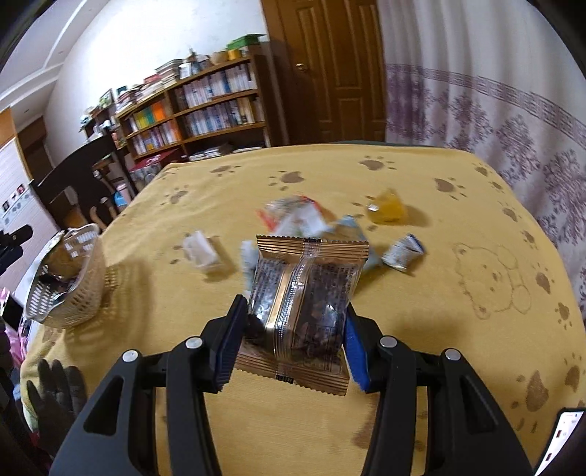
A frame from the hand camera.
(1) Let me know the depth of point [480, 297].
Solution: Point [480, 297] sits about 162 mm away.
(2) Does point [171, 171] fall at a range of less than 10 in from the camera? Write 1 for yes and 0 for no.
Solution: 0
